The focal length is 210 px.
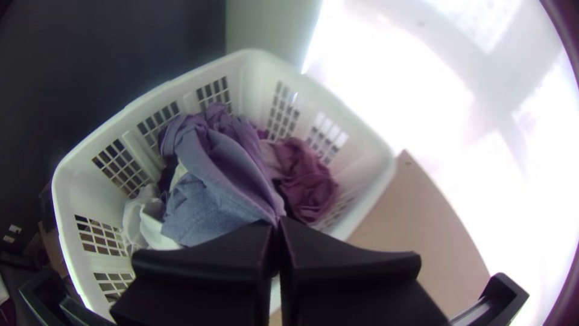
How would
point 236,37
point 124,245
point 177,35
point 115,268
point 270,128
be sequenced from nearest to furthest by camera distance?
1. point 115,268
2. point 124,245
3. point 270,128
4. point 177,35
5. point 236,37

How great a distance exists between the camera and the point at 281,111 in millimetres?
487

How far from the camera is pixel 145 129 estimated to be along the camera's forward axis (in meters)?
0.369

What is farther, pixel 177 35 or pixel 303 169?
pixel 177 35

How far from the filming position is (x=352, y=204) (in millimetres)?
298

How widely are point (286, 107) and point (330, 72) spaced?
0.291 meters

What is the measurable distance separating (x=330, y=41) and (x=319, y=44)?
0.047 meters

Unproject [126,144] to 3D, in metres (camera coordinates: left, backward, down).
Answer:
(0.310, -0.354, -0.047)

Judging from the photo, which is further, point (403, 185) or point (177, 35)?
point (177, 35)

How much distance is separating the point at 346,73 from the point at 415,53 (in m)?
0.244

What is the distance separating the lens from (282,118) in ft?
1.646

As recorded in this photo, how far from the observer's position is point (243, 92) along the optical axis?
0.493m

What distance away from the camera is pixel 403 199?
0.305 m

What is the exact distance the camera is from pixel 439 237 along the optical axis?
281 mm

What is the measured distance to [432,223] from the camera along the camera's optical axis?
292 mm

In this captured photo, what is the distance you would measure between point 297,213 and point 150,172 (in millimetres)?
364

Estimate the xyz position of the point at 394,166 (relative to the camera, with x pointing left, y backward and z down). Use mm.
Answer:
(-207, -320, -2)
